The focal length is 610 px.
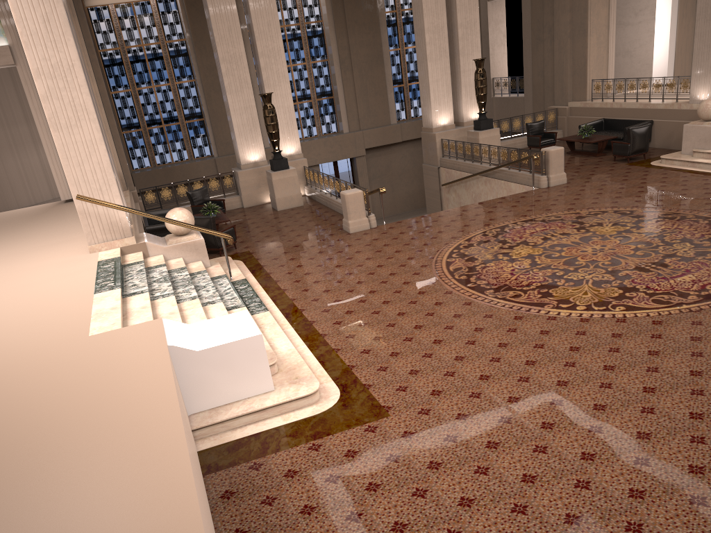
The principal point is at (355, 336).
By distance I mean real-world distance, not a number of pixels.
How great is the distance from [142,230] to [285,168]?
177 inches

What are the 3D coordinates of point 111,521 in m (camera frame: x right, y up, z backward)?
(-1.43, -1.08, -3.58)

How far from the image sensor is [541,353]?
6.75 m

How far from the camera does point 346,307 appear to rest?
8.84m

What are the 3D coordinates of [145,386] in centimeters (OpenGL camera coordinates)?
(-177, -42, -516)

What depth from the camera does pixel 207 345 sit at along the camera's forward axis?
6.20 meters

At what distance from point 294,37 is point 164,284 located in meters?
17.4

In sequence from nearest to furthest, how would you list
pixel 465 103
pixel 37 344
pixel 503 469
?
1. pixel 503 469
2. pixel 37 344
3. pixel 465 103

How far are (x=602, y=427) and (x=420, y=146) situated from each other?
22.0 m

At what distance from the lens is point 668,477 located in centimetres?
467

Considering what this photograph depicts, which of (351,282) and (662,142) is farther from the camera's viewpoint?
(662,142)

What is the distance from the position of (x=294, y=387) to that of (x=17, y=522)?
320cm

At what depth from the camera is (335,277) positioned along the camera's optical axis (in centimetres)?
1014

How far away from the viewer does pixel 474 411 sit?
232 inches

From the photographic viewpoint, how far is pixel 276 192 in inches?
611

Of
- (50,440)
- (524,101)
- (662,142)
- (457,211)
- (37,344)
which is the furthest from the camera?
(524,101)

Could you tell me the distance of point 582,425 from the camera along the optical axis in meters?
5.44

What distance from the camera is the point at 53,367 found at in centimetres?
583

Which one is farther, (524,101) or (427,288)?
(524,101)

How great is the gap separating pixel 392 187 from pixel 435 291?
17703 millimetres

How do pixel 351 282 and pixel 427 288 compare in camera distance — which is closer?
pixel 427 288

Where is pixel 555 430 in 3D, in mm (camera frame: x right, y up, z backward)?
(1769, -833, -5420)

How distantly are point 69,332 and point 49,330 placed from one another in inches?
12.8
